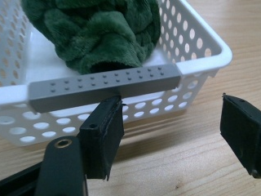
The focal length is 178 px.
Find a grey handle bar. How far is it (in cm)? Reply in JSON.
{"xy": [103, 86], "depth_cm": 9.4}
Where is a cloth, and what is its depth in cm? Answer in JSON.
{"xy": [95, 33], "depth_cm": 16.4}
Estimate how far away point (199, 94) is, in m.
0.198
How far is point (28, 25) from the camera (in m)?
0.222
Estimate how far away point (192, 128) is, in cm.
16.9
